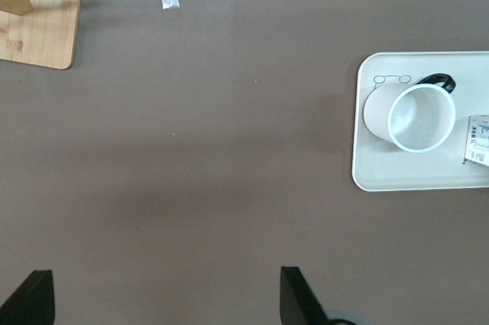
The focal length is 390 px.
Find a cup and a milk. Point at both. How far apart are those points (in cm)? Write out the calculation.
Cup: pixel (409, 117), depth ~ 60.3 cm
Milk: pixel (487, 138), depth ~ 60.6 cm
Difference in the image plane ~ 13.2 cm
Depth difference = 60.6 - 60.3 = 0.3 cm
Total distance = sqrt(difference in the image plane**2 + depth difference**2) = sqrt(13.2**2 + 0.3**2) = 13.2 cm
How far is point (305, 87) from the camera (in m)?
0.586
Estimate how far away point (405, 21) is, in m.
0.575
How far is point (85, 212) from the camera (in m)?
0.604
